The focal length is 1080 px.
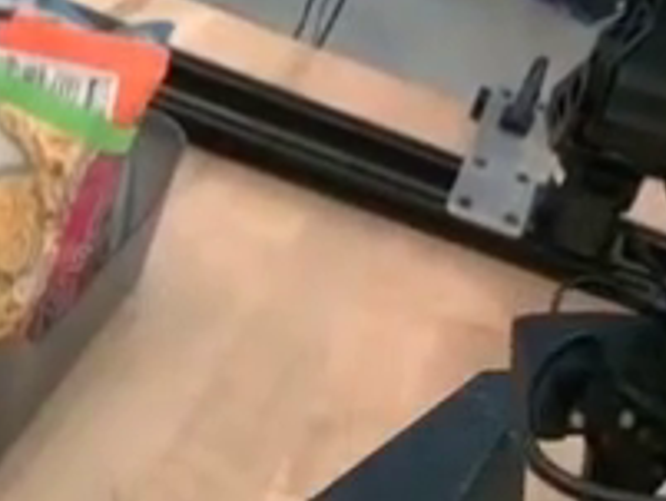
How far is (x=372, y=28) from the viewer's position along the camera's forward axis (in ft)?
9.021

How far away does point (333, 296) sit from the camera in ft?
2.010

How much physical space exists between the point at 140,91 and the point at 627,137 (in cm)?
28.1

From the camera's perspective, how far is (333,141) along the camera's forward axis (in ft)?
2.344

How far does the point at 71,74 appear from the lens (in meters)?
0.483

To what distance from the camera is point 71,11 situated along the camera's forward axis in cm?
50.7

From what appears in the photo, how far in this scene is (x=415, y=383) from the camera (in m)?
0.569

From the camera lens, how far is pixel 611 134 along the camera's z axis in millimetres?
613

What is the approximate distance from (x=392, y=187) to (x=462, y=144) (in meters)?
0.102

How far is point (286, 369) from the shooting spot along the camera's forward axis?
1.839 feet

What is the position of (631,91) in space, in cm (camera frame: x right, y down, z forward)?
(17.1, -9.1, 59.6)

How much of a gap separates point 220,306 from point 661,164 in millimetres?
266

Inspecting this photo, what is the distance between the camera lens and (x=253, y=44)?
80.8 centimetres

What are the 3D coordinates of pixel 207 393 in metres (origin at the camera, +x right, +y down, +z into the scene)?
(-0.056, 0.067, 0.538)

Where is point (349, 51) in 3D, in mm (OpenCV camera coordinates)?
(49, -479, 2626)

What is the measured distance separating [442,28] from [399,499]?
9.354ft

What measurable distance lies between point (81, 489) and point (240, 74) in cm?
34.0

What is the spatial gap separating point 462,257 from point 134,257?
207mm
